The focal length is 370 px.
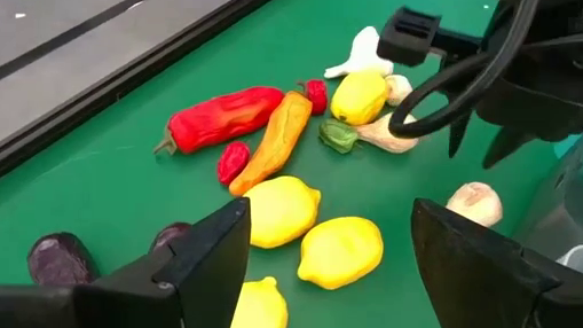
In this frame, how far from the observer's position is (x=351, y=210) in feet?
1.079

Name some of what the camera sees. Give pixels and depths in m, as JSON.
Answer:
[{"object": "yellow lemons", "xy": [314, 233], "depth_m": 0.274}]

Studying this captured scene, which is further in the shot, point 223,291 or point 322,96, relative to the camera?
point 322,96

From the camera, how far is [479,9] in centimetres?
50.4

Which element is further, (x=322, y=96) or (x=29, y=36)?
(x=29, y=36)

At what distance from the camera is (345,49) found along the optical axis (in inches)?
17.28

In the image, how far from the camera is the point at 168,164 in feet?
1.116

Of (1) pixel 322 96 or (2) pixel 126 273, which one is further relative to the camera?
(1) pixel 322 96

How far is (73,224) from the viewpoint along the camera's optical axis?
1.003ft

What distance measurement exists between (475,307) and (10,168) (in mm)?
377

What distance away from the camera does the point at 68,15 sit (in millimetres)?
1636

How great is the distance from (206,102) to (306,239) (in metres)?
0.157

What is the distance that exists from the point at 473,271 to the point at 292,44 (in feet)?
1.322

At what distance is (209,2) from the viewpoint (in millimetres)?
1735

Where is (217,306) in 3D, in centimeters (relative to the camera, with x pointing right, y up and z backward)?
(-1.5, -2.8, -7.5)

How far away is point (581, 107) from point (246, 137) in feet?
0.846

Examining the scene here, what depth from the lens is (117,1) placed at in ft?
5.576

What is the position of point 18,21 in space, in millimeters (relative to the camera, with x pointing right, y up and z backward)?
(-1192, 624, -1603)
